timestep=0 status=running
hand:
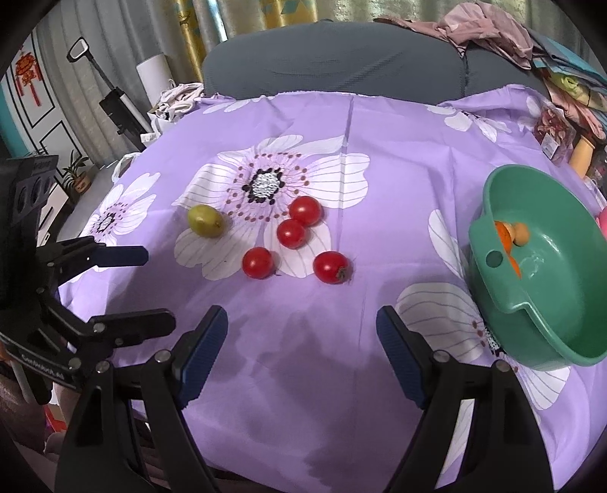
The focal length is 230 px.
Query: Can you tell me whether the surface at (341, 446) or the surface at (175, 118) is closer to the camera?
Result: The surface at (341, 446)
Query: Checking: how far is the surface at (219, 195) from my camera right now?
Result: Around 276 millimetres
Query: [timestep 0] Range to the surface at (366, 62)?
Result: Around 424 millimetres
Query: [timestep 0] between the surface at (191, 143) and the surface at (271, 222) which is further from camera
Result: The surface at (191, 143)
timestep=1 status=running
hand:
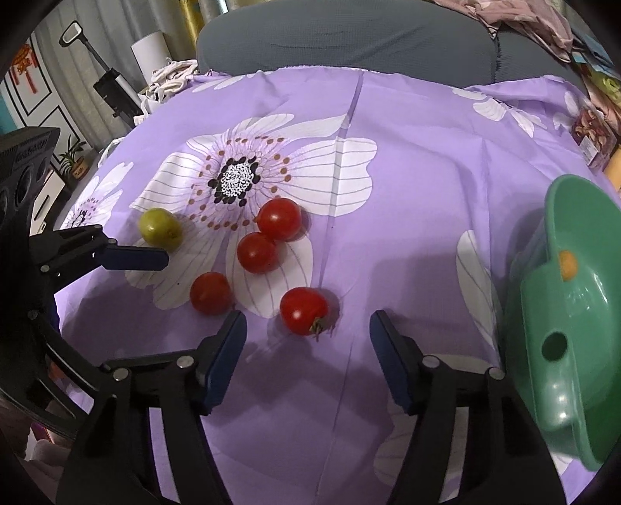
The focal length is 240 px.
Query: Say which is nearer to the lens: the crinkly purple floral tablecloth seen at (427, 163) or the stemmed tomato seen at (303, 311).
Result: The stemmed tomato
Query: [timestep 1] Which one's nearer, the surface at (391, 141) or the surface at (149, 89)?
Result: The surface at (391, 141)
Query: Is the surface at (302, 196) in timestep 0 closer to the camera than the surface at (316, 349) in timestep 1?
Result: No
